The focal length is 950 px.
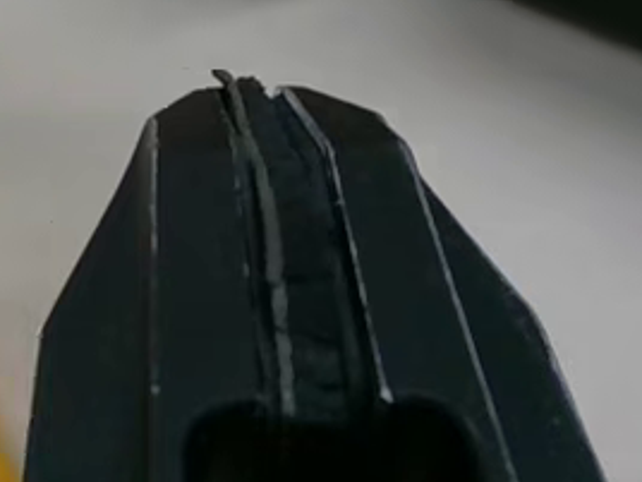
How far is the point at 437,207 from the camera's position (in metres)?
0.071

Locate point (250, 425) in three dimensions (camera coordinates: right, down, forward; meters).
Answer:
(-0.004, 0.011, 0.057)

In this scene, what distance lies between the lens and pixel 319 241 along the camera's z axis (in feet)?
0.220

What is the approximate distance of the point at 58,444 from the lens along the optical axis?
0.055m

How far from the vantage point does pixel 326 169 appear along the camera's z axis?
0.237 ft

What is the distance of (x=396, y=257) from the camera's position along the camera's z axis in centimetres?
6.6

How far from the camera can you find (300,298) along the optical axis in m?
0.063

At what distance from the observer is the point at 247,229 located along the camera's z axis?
0.219ft

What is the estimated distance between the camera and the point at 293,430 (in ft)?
0.189

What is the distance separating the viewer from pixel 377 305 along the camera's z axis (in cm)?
6.2

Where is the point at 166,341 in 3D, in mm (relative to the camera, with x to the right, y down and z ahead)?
(-10, 6, 59)
